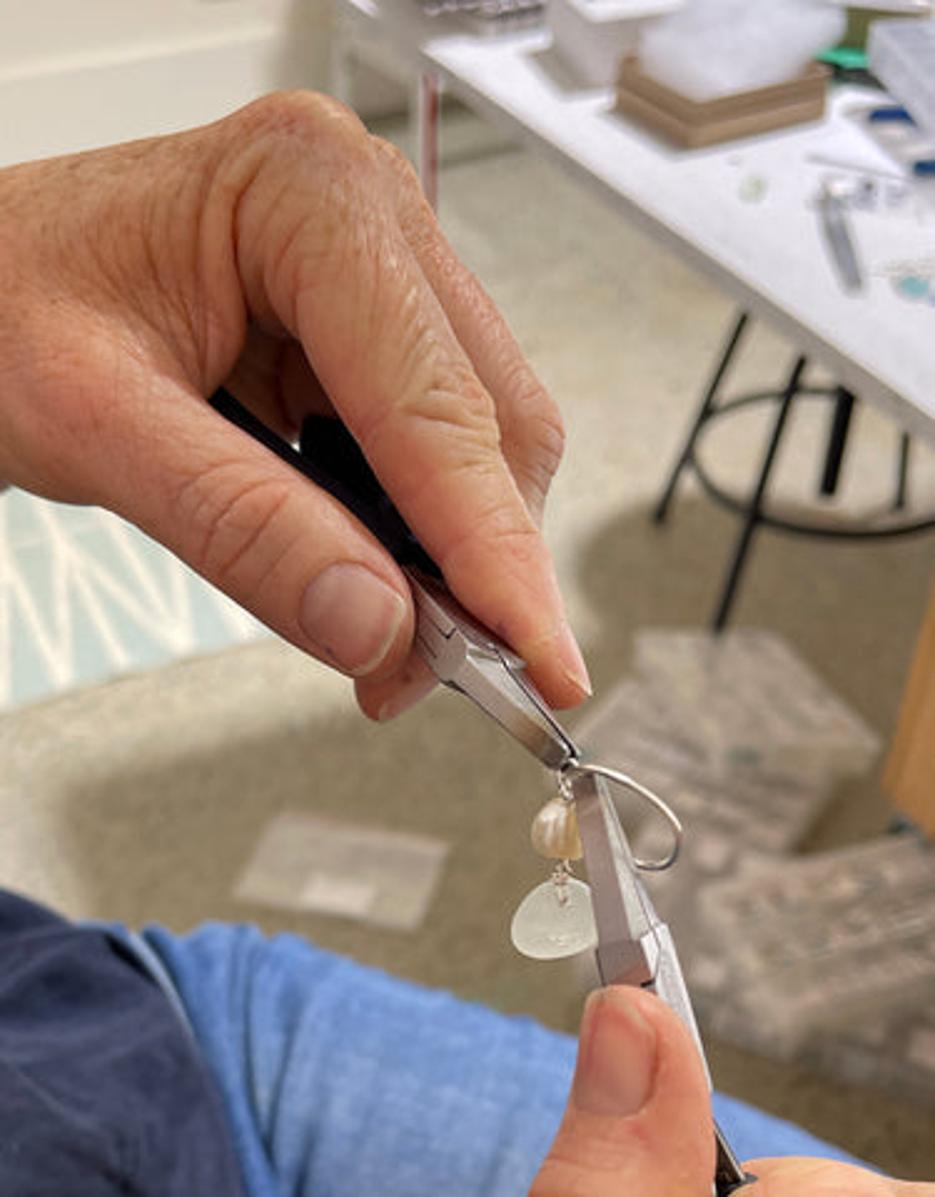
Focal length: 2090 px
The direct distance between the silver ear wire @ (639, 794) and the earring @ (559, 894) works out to 1.9 cm.
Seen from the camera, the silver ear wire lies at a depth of 31.2 cm.
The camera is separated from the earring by 31.4 cm.
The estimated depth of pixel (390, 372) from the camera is 31.5 cm.
